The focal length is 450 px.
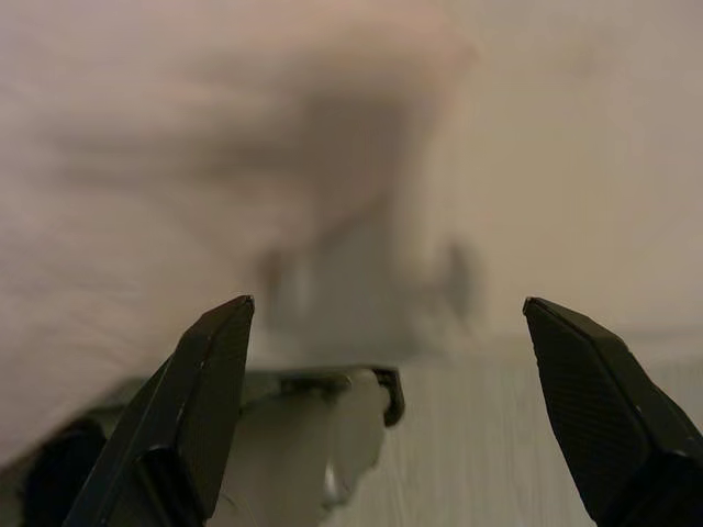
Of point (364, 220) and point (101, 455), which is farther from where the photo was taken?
point (364, 220)

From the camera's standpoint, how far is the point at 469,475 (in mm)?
786

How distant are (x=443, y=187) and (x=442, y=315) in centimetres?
5.4

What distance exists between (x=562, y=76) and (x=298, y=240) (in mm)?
118

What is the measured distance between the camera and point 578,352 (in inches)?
3.33

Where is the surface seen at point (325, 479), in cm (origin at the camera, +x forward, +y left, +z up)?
(29.1, 1.7, -14.5)

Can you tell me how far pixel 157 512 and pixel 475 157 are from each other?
152 mm

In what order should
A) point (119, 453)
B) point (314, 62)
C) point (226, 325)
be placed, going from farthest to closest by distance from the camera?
point (314, 62) → point (226, 325) → point (119, 453)

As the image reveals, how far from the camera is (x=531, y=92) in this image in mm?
168

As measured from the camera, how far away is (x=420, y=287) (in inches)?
7.27

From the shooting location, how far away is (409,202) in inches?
6.96

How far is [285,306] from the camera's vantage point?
19.2 centimetres

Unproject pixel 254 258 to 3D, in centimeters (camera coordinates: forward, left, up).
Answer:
(18.0, 3.9, 0.0)

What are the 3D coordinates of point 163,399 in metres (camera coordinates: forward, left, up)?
(0.070, 0.030, -0.022)

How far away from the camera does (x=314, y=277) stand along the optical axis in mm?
185

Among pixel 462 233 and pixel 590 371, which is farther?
pixel 462 233

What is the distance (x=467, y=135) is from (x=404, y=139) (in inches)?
0.96

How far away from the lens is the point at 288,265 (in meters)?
0.183

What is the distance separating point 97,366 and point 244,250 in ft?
0.268

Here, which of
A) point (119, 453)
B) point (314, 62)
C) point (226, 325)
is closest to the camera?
point (119, 453)

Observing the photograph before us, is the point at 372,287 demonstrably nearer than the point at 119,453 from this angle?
No

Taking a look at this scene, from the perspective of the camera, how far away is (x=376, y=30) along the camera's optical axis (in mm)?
152

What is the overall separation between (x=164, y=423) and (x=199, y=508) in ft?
0.057
